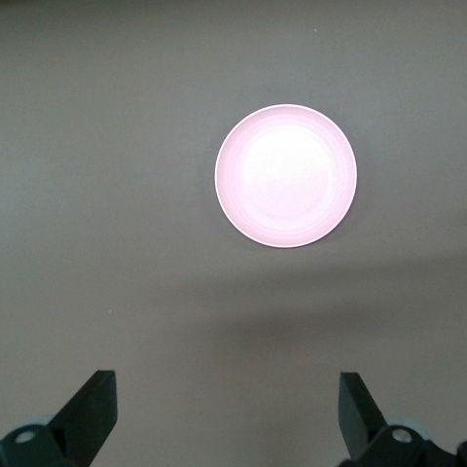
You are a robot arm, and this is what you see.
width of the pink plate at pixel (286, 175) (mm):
197
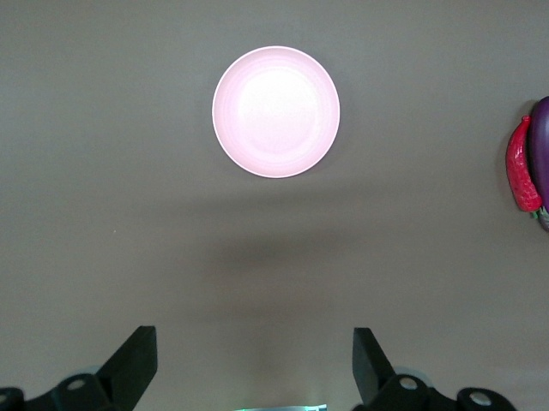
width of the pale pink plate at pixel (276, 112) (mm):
198
